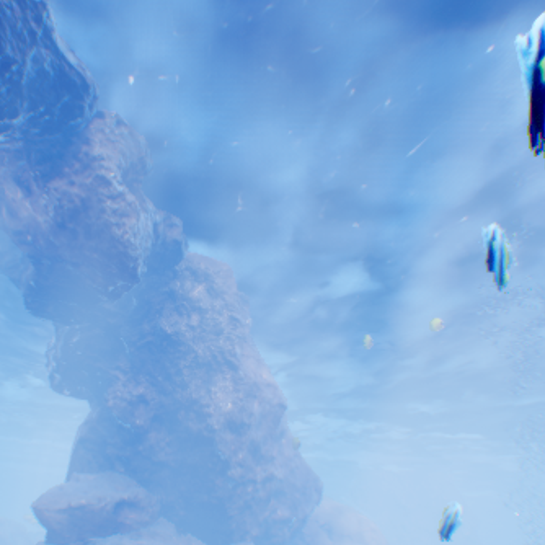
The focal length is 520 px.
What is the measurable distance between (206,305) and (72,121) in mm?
7473

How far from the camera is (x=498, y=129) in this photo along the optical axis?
13420 mm

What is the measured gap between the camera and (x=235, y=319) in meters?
17.3

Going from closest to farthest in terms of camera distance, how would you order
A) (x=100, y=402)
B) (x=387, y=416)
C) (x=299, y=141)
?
1. (x=299, y=141)
2. (x=100, y=402)
3. (x=387, y=416)

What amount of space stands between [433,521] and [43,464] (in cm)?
5141

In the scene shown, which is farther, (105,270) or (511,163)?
(511,163)

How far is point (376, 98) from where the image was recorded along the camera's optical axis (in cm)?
1251

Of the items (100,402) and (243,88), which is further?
(100,402)

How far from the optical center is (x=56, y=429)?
46.0 metres

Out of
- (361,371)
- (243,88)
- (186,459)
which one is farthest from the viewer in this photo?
(361,371)

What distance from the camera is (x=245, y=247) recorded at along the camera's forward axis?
17.7 m

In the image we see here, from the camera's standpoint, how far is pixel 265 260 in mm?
18419

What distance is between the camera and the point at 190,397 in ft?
53.3

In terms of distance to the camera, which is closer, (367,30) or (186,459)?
(367,30)

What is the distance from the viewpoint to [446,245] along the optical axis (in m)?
17.6

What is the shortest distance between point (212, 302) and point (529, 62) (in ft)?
50.0

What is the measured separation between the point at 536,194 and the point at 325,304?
8.18m

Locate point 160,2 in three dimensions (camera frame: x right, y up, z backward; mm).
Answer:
(-2205, 5036, -10328)

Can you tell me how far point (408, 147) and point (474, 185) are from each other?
2415mm

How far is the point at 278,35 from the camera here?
11061 millimetres

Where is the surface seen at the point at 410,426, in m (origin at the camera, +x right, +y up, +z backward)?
(9.31, -10.97, -37.62)

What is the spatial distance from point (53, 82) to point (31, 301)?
726cm

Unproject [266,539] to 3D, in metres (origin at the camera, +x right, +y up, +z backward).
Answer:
(-0.24, -10.01, -18.73)
